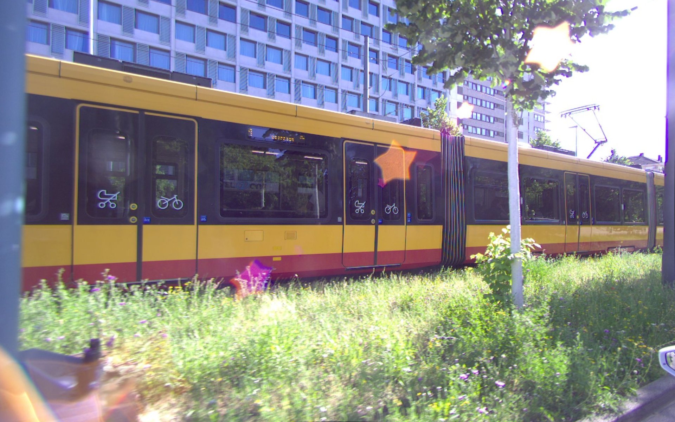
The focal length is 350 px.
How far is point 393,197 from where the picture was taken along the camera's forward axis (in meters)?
8.04

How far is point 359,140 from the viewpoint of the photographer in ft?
22.4

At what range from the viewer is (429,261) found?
796 centimetres

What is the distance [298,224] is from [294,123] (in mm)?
1725

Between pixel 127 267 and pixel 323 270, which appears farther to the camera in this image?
pixel 323 270

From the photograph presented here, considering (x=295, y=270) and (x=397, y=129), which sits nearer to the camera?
(x=295, y=270)

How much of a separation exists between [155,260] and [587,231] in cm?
1244

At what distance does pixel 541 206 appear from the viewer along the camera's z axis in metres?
10.1

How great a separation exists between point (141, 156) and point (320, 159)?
344 cm

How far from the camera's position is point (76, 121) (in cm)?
462

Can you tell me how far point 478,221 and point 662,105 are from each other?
4089mm

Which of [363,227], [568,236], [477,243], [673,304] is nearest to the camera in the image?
[673,304]

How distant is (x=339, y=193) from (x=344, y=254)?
1129mm

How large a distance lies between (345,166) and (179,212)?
299 centimetres

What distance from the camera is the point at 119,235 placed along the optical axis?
4.81m

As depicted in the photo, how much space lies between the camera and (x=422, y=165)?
7795mm

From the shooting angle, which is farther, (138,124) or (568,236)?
(568,236)

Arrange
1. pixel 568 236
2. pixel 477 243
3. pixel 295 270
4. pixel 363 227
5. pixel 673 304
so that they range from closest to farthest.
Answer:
pixel 673 304
pixel 295 270
pixel 363 227
pixel 477 243
pixel 568 236

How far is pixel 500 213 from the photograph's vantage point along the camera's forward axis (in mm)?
8996

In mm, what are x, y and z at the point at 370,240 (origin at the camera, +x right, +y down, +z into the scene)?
(602, 506, 6912)

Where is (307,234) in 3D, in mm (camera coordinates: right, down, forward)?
(-583, 355, 6226)

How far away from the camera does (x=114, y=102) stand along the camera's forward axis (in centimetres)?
484

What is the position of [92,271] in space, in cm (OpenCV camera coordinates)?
(-335, 76, 469)
